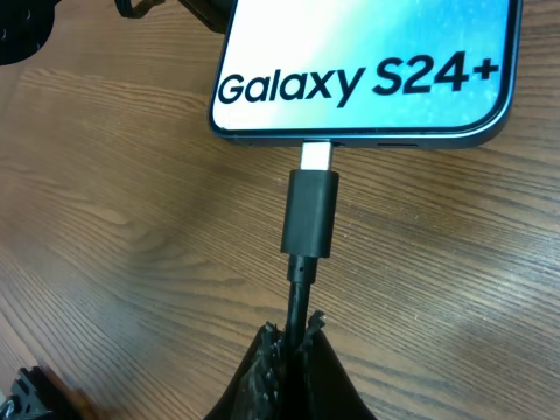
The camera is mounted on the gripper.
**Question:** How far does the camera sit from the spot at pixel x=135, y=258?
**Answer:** approximately 0.424 metres

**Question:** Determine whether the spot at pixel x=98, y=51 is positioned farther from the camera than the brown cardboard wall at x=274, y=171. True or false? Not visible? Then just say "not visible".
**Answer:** not visible

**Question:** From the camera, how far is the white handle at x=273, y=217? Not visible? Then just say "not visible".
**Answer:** not visible

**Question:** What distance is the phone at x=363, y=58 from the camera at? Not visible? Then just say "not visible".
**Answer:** approximately 0.085 metres

